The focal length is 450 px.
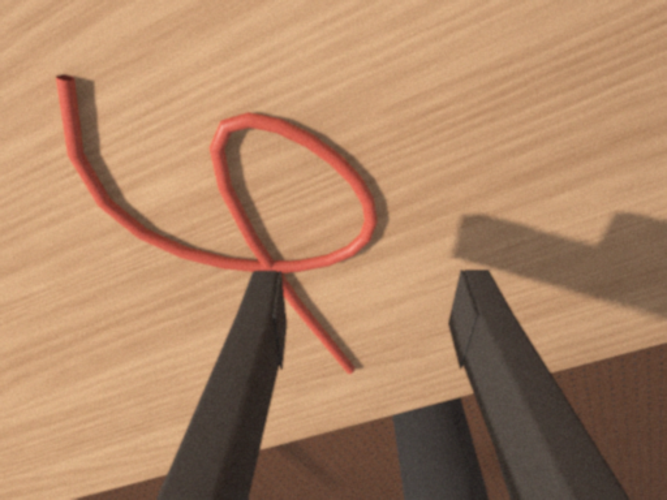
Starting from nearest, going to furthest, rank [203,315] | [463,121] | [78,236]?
[463,121] < [78,236] < [203,315]

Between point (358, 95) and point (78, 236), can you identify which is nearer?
point (358, 95)

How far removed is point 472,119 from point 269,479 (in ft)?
7.432

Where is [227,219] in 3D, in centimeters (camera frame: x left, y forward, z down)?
(4.4, 18.9, -1.3)

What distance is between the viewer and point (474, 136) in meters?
0.169

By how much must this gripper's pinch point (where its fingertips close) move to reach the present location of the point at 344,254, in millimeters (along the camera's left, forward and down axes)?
(6, 60, -13)

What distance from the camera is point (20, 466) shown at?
31.5 cm

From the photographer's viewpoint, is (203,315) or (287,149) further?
(203,315)

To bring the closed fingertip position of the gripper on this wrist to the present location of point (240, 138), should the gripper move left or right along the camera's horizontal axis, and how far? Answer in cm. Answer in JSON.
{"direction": "left", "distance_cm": 4.5}

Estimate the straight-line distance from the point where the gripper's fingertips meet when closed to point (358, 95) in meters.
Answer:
0.072

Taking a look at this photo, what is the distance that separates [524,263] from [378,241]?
7.0 cm

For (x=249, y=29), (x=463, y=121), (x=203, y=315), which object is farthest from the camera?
(x=203, y=315)

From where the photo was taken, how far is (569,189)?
0.185 metres

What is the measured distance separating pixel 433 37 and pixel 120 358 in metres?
0.218

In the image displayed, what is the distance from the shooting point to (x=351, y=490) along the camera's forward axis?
219.7 cm

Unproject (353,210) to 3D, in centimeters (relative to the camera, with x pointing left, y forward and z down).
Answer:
(-0.8, 18.8, -1.6)

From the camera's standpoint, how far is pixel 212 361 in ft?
0.814

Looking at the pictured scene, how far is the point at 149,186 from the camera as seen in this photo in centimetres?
17.9

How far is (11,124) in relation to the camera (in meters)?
0.161

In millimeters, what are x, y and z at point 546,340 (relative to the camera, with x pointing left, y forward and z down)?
(-115, 245, 49)

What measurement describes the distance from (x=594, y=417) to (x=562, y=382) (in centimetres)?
32.7

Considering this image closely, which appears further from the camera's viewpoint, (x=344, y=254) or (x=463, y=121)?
(x=344, y=254)

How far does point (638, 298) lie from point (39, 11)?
275 mm

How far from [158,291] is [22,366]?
102mm

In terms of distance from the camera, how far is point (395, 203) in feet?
0.613

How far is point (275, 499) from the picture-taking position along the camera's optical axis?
2.238m
